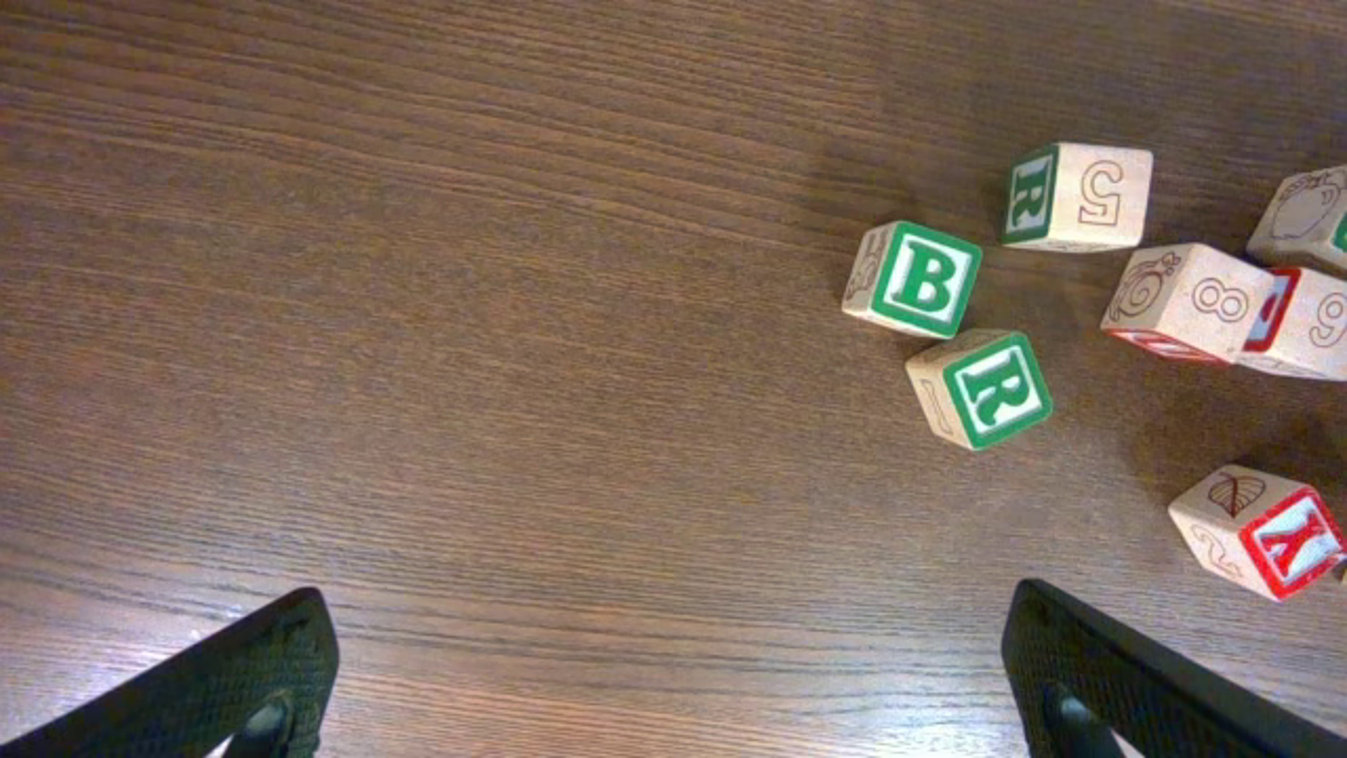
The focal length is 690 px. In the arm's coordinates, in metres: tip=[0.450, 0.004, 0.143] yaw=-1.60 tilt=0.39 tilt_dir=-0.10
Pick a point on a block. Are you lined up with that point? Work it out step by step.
Block: at (1078, 182)
Going straight down, the gripper lands at: (661, 445)
Offset right in the picture ≈ 0.128 m
Offset up in the picture ≈ 0.089 m
Picture right, in the arm's axes = (cos(yaw), sin(yaw)) = (cos(-1.60), sin(-1.60)) = (-0.029, -1.000)
Picture up, in the arm's axes = (-sin(yaw), cos(yaw)) = (1.000, -0.029)
Move = offset right × picture right + offset up × picture up = 0.128 × (-0.029, -1.000) + 0.089 × (1.000, -0.029) = (0.085, -0.131) m
New position = tip + move = (0.450, 0.004) + (0.085, -0.131) = (0.535, -0.127) m
Length of the move = √(0.085² + (-0.131)²) = 0.156 m
Lined up (within 0.02 m)? 0.156 ≥ 0.02, so no
